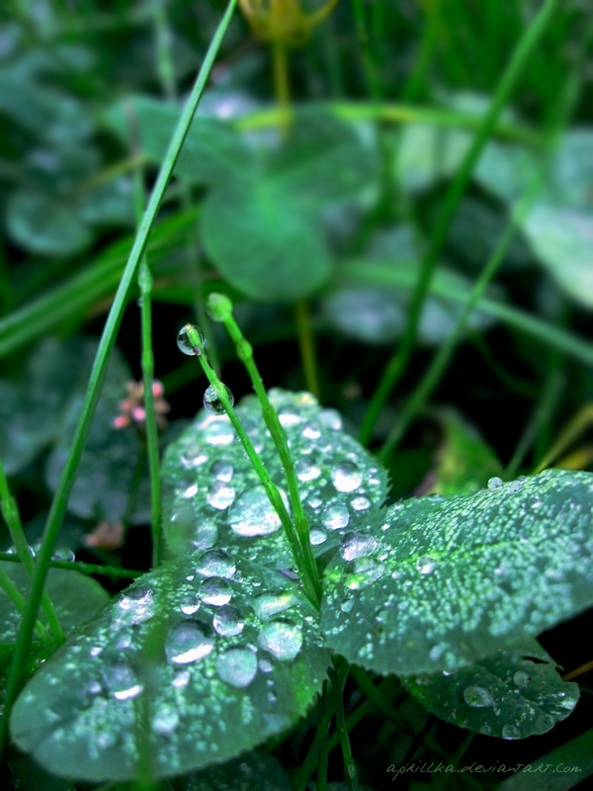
Query: Estimate how far from the lens the spot at x=228, y=570 is. [inches]
Result: Approximately 3.1 inches
Query: distance from camera to the green stem at x=274, y=433 (inches)?
Result: Approximately 2.9 inches
Query: The reflective water bead at x=254, y=513 — depth (inches)?
Result: Approximately 3.3 inches
Query: What's the depth of the dew-covered leaf at x=177, y=673 in this frame (inches)?
Result: Approximately 2.8 inches
Query: Can you tell how far the spot at x=550, y=520 is from the camera (inches)?
Result: Approximately 2.8 inches
Query: Please report the distance between the lens and the blurred green leaf at x=499, y=693. [inches]
Result: Approximately 3.1 inches
Query: Camera-to-spot at x=592, y=516 range (inches)?
Result: Approximately 2.7 inches
Query: the spot at x=445, y=657 further than 1.7 inches from cam
(yes/no)
Result: Yes
